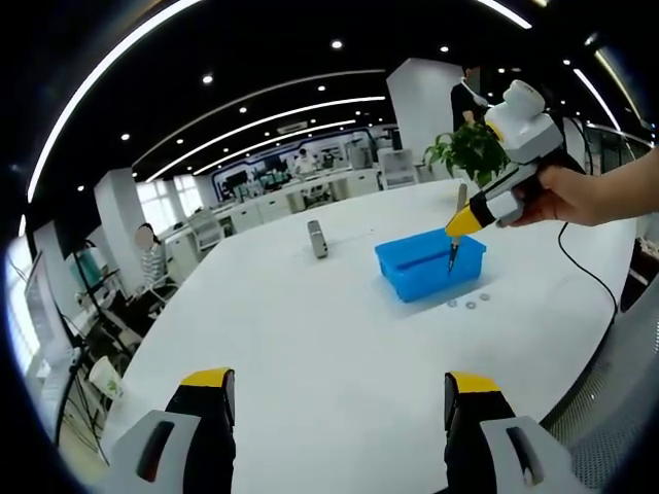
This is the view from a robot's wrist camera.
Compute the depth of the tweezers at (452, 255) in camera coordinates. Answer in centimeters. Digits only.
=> 25.1
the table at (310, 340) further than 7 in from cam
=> Yes
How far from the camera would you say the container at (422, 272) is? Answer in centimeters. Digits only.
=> 29.6
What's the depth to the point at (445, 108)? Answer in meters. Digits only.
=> 2.075
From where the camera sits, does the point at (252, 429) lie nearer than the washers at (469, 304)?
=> Yes
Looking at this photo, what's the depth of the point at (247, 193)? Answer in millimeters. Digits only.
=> 4914
